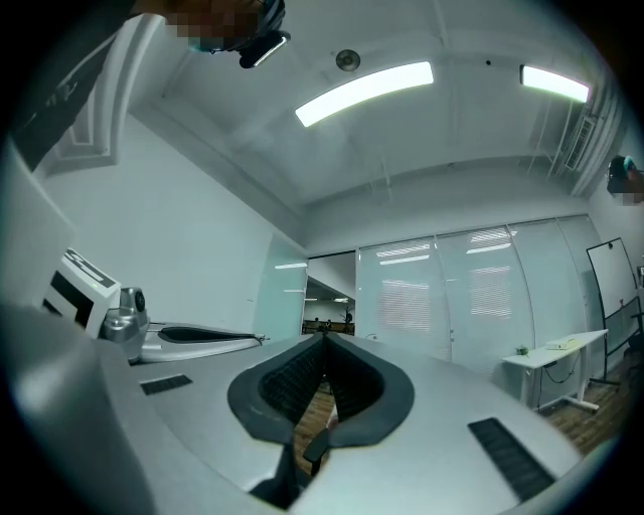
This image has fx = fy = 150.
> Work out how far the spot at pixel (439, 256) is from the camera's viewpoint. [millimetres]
1573 mm or so.
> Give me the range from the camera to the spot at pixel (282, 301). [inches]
Its depth is about 77.8 in.
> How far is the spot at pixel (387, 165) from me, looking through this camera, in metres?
Roughly 1.886 m.
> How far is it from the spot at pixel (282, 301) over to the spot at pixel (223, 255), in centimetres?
About 96.2 cm, straight-line.
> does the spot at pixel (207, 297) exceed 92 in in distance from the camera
no
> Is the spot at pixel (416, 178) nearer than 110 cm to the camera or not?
no
